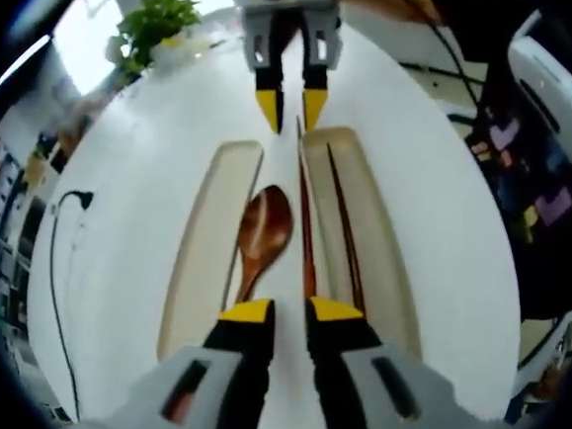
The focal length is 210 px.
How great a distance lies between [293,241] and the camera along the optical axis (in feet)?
0.505

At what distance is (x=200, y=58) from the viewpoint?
50.8cm

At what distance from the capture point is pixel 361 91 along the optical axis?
0.235 meters

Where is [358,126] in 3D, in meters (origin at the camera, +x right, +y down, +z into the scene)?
(0.078, -0.096, 0.201)

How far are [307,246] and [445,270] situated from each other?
11.0 cm

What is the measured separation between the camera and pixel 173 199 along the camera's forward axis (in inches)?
7.89

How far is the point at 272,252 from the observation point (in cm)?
14.6

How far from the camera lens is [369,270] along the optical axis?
0.434 feet

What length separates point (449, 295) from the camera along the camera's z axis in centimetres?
10.8

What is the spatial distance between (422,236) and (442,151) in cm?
10.8

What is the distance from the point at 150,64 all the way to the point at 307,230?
3.202 ft

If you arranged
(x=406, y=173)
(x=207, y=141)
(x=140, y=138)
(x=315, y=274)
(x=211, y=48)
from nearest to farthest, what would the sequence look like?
1. (x=315, y=274)
2. (x=406, y=173)
3. (x=207, y=141)
4. (x=140, y=138)
5. (x=211, y=48)

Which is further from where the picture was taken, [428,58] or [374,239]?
[428,58]

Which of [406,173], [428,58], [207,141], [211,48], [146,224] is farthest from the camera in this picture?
[428,58]

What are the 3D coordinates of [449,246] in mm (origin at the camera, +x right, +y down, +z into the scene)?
(128, 27, 124)

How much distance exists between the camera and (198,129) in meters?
0.256

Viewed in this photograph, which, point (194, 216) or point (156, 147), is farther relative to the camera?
point (156, 147)

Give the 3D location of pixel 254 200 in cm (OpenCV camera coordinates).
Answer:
(-2.5, -1.1, 16.4)

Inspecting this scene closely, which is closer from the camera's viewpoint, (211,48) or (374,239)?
(374,239)

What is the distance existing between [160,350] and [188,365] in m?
0.127

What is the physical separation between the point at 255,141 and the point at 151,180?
0.147 meters

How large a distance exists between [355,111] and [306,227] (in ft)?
0.522

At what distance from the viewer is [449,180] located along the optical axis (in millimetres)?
150
